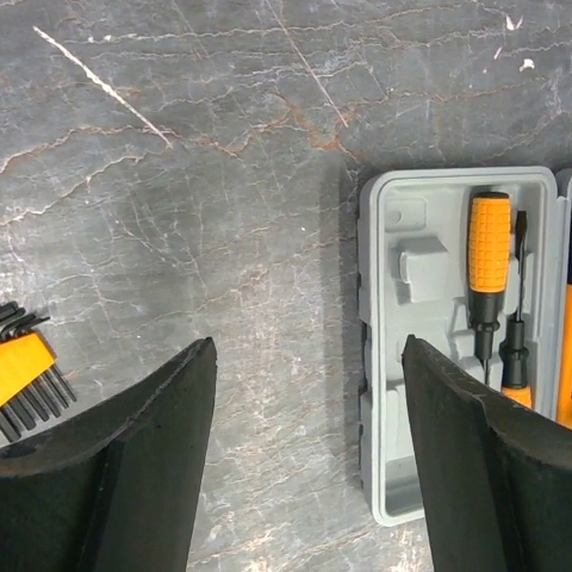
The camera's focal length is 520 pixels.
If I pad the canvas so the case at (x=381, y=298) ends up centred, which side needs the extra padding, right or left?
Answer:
Right.
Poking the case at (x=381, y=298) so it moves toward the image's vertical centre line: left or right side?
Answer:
Right.
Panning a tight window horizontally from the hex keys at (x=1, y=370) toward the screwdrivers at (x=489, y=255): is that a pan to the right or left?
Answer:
Right.
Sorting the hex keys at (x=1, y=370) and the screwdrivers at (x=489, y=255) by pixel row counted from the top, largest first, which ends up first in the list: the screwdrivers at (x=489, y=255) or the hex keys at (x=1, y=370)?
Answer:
The hex keys.
